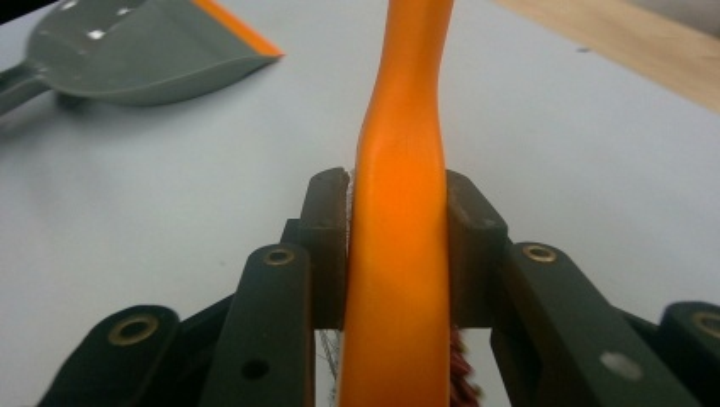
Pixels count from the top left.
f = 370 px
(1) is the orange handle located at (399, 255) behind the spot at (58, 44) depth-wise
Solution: no
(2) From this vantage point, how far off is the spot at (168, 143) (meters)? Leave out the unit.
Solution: 0.258
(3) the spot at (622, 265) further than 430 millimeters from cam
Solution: no
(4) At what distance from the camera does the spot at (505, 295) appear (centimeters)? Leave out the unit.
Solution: 7.1
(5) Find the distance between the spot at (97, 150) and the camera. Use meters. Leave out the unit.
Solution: 0.262
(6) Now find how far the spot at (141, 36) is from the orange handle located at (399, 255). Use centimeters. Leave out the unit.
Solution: 35.1
